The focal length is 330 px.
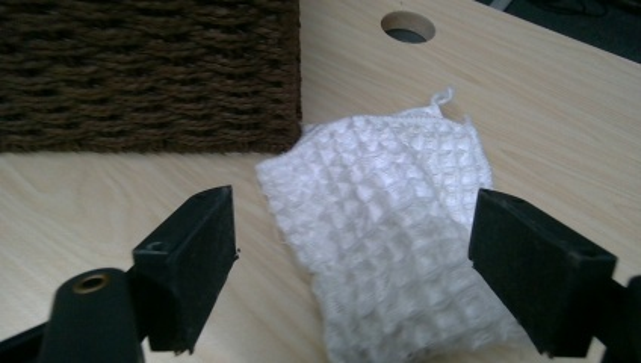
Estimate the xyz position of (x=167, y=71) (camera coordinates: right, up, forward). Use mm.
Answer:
(-73, 52, 157)

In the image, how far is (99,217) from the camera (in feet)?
0.602

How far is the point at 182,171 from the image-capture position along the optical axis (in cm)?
20.3

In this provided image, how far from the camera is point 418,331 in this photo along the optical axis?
0.142m

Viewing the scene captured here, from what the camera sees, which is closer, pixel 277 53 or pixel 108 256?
pixel 277 53

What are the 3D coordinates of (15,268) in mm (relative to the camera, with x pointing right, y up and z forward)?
(-155, -44, 166)

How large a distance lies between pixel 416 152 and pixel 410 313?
0.306 ft

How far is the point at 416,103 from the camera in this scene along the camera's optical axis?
24.5 centimetres

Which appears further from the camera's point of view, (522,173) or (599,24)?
(599,24)

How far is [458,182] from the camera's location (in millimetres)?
191

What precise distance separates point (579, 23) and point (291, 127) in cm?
206.1

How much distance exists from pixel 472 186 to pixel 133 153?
0.208 metres

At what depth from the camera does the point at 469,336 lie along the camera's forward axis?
0.143 meters

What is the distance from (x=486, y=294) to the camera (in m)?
0.140

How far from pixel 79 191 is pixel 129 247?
0.168 feet

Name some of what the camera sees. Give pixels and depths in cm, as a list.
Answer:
- cloth (386,227): 16.2 cm

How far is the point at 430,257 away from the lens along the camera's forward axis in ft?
0.491

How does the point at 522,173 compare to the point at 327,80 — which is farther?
the point at 327,80
